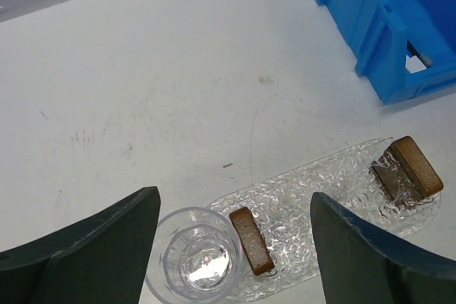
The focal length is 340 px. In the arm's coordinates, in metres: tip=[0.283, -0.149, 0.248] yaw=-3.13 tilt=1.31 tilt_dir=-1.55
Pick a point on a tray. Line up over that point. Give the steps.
Tray: at (329, 179)
Where the gripper would land: (244, 252)
Error right in the picture: about 0.094 m
Error up in the picture: about 0.096 m
Picture right, in the arm's axes = (cos(yaw), sin(yaw)) = (cos(-3.13), sin(-3.13)) = (-1.000, -0.012)
Picture up, in the arm's axes = (-sin(yaw), cos(yaw)) = (0.012, -1.000)
Move = error right * picture right + error up * picture up = 0.094 * (-1.000, -0.012) + 0.096 * (0.012, -1.000) = (-0.093, -0.097) m
New position = tip + move = (0.283, -0.149) + (-0.093, -0.097) = (0.190, -0.246) m
Distance to move = sqrt((-0.093)^2 + (-0.097)^2) = 0.134 m
Lined up before moving (within 0.02 m)? 0.134 >= 0.02, so no
